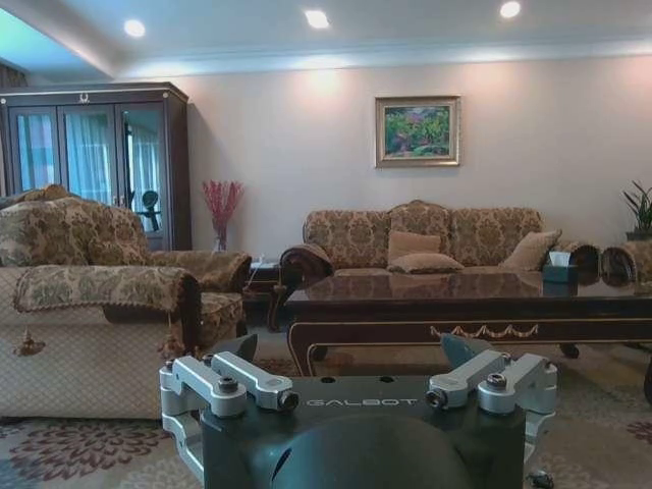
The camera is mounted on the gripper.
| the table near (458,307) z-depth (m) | 1.7 |
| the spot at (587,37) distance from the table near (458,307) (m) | 3.4 |
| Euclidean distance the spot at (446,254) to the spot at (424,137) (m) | 1.1 |
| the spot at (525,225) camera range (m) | 3.5 |
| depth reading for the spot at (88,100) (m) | 3.5 |
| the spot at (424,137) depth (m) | 3.8 |
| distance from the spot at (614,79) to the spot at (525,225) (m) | 1.7 |
